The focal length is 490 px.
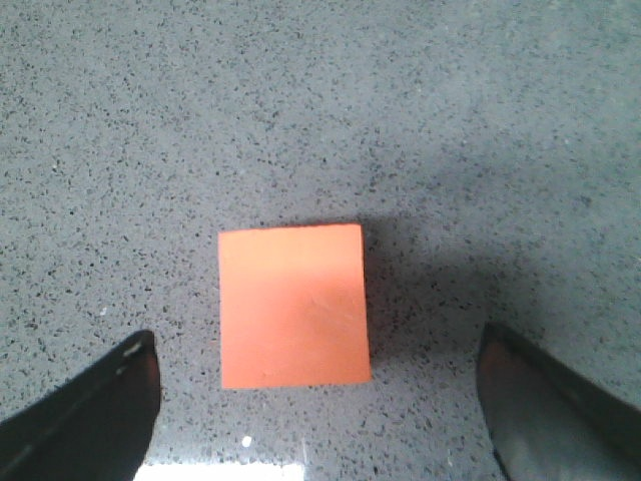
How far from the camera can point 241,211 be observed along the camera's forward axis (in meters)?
0.27

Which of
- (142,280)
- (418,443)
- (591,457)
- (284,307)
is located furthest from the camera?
(142,280)

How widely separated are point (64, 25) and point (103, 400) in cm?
28.7

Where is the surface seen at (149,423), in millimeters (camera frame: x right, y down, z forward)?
(-35, 41, 105)

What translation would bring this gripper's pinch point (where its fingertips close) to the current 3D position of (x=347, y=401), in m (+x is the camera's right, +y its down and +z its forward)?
(0.012, 0.054, 0.129)

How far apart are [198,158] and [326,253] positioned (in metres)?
0.11

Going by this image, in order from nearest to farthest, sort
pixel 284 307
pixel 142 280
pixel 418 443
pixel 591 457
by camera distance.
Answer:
pixel 591 457
pixel 284 307
pixel 418 443
pixel 142 280

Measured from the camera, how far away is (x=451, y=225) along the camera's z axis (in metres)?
0.27

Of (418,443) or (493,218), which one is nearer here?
(418,443)

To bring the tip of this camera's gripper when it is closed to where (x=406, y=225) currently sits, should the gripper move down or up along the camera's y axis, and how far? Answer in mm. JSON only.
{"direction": "up", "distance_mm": 34}

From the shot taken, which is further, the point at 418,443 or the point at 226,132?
the point at 226,132

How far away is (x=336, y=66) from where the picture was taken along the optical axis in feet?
0.95

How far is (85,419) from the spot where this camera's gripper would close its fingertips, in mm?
54

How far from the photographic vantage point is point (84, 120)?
284 millimetres

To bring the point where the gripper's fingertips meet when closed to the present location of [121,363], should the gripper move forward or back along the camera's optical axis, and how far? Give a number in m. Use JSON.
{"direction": "back", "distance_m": 0.021}

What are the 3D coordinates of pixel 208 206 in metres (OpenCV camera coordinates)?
(-0.060, -0.012, 0.271)

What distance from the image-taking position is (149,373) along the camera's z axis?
0.343ft

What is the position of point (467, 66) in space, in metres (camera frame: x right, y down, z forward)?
(0.087, -0.095, 0.289)

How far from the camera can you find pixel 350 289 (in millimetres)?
199

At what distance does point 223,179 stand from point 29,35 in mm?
152

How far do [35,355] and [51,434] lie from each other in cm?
21.1

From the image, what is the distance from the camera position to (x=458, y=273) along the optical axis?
0.855ft

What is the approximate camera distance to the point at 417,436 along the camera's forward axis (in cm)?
24.1

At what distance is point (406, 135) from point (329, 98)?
49mm

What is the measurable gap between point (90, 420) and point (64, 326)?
199 millimetres

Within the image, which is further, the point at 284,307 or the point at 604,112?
the point at 604,112

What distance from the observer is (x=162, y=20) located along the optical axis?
300 millimetres
